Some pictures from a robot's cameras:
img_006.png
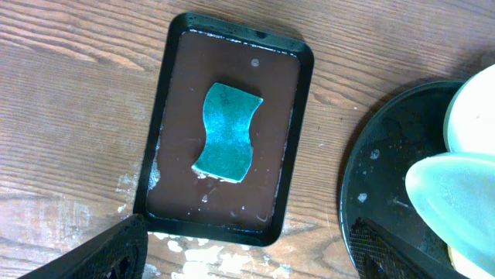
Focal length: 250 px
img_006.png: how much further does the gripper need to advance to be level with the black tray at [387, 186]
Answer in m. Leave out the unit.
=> 0.243
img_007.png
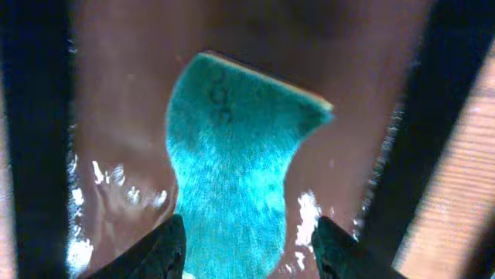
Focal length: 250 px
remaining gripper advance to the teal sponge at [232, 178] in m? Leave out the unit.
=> 0.035
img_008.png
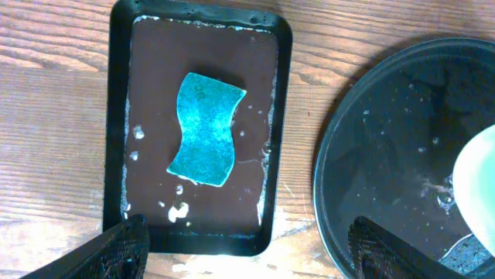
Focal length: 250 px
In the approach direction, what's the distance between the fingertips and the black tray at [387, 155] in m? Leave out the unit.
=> 0.215
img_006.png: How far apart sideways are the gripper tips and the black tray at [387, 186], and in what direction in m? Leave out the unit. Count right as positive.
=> 0.212
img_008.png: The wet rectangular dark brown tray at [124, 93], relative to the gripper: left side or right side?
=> left
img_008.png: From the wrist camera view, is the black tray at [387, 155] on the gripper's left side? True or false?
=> false
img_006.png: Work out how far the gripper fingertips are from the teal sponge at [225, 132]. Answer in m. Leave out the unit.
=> 0.254
